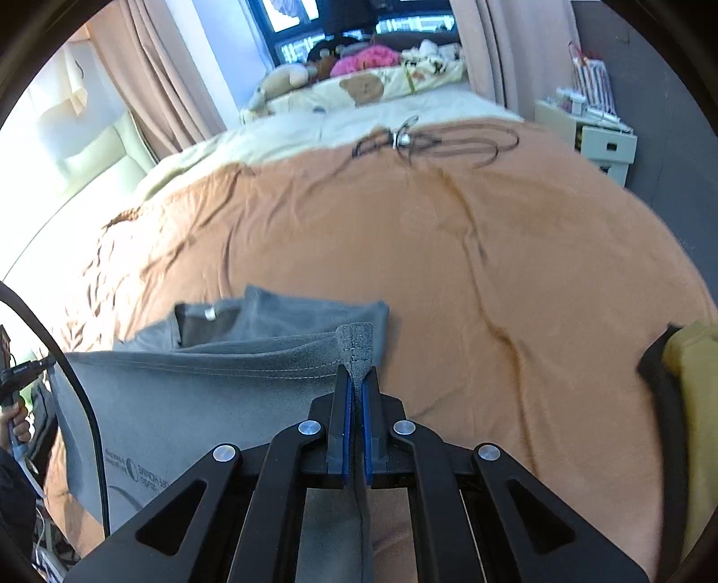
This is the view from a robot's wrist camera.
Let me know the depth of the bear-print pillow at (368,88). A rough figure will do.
1028 mm

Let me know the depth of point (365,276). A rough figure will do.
347 mm

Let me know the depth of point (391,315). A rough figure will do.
306 mm

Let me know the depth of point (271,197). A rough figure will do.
545 mm

